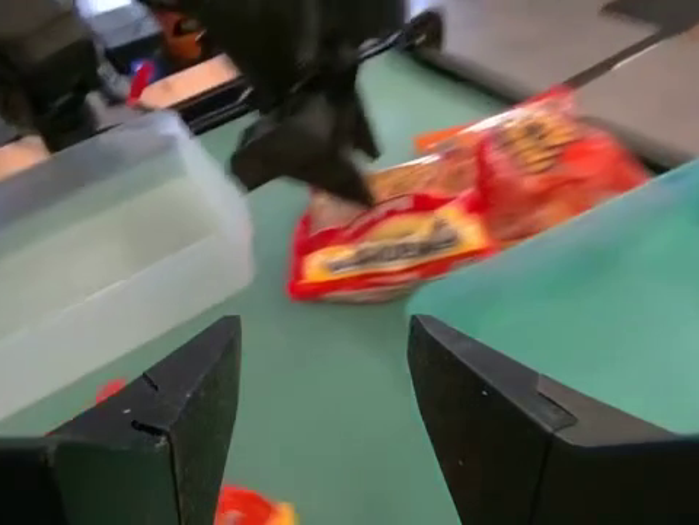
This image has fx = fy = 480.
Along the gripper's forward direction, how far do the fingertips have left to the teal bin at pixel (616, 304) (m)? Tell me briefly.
Estimated 0.167 m.
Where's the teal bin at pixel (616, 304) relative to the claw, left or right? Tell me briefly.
Right, no doubt.
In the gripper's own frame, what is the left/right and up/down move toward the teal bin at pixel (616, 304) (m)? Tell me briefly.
Move 0.189 m to the right and 0.069 m down.
